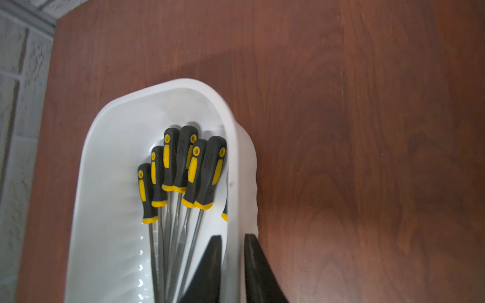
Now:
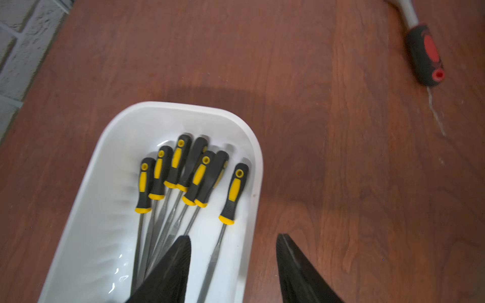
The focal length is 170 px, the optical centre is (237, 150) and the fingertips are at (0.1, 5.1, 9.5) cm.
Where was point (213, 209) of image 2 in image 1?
[217, 208]
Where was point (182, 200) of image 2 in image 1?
[182, 203]
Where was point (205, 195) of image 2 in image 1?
[205, 194]
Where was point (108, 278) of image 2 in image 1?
[130, 295]
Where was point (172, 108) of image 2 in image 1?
[137, 98]
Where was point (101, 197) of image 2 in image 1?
[103, 215]
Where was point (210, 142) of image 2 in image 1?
[200, 128]
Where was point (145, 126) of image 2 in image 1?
[129, 129]
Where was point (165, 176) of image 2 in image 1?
[161, 179]
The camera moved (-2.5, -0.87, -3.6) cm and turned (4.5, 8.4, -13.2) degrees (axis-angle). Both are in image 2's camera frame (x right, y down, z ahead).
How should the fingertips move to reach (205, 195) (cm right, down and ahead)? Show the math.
Match in image 1: (205, 194)
Lens distortion: small
Corrected for the turn = (205, 194) rotated by (-4.5, -8.4, 13.2) degrees = (166, 199)
Shift in x = 166 - 205 = -39 px
Pixels from centre = 166 - 237 = -71 px
Depth = (focal length · move right - pixels from centre · move ahead) / shift = (170 · (-2.5) - (-71) · (-3.6)) / (-39) = (-425 - 255.6) / (-39) = -680.6 / (-39) = 17.5 cm
Right of the camera ≈ -3.2 cm
Down from the camera ≈ 4.3 cm
Offset = (right, down, depth) - fingertips = (-3.2, 4.3, 17.5) - (0.1, 5.1, 9.5) = (-3.3, -0.8, 8.0) cm
Between the fingers? no
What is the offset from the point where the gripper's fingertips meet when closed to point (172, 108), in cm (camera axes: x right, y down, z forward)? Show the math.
Match in image 1: (137, 98)
Lens distortion: small
Corrected for the turn = (137, 98) rotated by (-4.5, -8.4, 13.2) degrees = (118, 82)
Shift in x = 118 - 172 = -54 px
Pixels from centre = 118 - 237 = -119 px
Depth = (focal length · move right - pixels from centre · move ahead) / shift = (170 · (-2.5) - (-119) · (-3.6)) / (-54) = (-425 - 428.4) / (-54) = -853.4 / (-54) = 15.8 cm
Right of the camera ≈ -6.0 cm
Down from the camera ≈ -3.6 cm
Offset = (right, down, depth) - fingertips = (-6.0, -3.6, 15.8) - (0.1, 5.1, 9.5) = (-6.1, -8.7, 6.3) cm
Between the fingers? no
